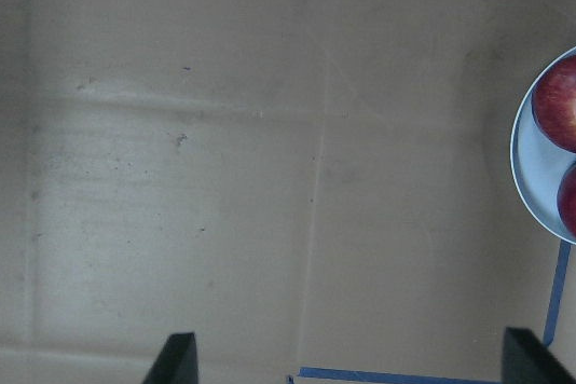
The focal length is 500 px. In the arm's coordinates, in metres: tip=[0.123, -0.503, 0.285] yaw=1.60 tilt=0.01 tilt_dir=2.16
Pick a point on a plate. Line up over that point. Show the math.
Plate: at (540, 164)
Going straight down, the gripper lands at: (321, 199)
Gap right in the picture: about 0.195 m
Gap up in the picture: about 0.028 m
Picture right, in the arm's axes = (cos(yaw), sin(yaw)) = (cos(1.60), sin(1.60)) = (-0.029, 1.000)
Picture up, in the arm's axes = (-sin(yaw), cos(yaw)) = (-1.000, -0.029)
Move = gap right * picture right + gap up * picture up = 0.195 * (-0.029, 1.000) + 0.028 * (-1.000, -0.029) = (-0.034, 0.194) m
Goal = tip + move = (0.123, -0.503) + (-0.034, 0.194) = (0.089, -0.309) m
Distance to move = sqrt((-0.034)^2 + 0.194^2) = 0.197 m
Lined up already (within 0.02 m)? 0.197 >= 0.02, so no
